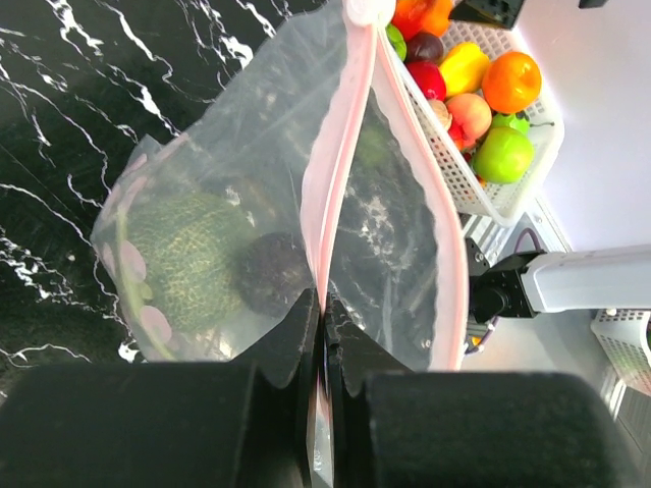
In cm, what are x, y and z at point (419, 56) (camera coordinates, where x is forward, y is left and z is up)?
(53.6, -12.7, 25.4)

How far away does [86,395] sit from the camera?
3.2 centimetres

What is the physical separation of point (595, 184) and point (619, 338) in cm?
31.0

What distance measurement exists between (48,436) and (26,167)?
0.402 metres

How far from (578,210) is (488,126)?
301 mm

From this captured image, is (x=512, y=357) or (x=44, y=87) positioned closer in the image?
(x=44, y=87)

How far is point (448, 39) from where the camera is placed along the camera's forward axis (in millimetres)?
610

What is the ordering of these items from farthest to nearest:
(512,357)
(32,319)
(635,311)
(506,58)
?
(635,311) → (512,357) → (506,58) → (32,319)

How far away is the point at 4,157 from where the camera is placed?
1.102ft

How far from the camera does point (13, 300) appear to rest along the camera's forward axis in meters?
0.330

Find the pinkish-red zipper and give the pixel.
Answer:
(336,152)

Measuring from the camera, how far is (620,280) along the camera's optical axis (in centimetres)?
37.3

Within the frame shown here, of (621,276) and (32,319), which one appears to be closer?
(32,319)

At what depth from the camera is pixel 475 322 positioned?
0.535 metres

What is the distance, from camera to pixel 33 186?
0.344 metres

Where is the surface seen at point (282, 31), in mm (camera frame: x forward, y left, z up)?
(476, 51, 256)

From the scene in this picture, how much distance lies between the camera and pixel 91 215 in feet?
1.199

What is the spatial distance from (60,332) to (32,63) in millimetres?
240
